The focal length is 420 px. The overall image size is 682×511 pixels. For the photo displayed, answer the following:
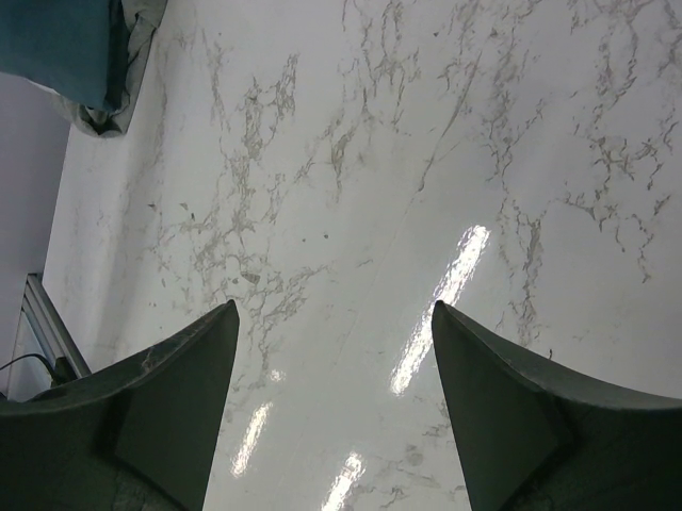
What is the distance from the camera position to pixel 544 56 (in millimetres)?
218

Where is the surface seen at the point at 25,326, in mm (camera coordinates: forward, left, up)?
(757, 577, -128)

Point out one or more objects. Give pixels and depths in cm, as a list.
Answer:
- pale grey cloth (133, 85): 48.7 cm

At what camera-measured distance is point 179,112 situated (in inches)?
17.20

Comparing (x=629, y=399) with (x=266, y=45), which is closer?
(x=629, y=399)

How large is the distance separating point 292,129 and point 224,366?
0.795 ft

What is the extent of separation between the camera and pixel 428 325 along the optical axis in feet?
0.854

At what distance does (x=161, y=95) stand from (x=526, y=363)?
484 mm

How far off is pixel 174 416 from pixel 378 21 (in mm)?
280

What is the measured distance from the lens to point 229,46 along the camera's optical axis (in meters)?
0.384

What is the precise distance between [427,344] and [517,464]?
0.595 ft

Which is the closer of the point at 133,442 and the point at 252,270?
the point at 133,442

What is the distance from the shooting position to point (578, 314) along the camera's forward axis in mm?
209

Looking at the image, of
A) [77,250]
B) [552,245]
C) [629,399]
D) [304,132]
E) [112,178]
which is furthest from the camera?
[77,250]

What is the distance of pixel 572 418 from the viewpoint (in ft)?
0.203

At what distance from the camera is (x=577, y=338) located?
0.209 meters

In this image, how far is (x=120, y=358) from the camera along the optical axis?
0.525m

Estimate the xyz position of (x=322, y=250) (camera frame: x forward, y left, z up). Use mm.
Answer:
(314, 13, 4)
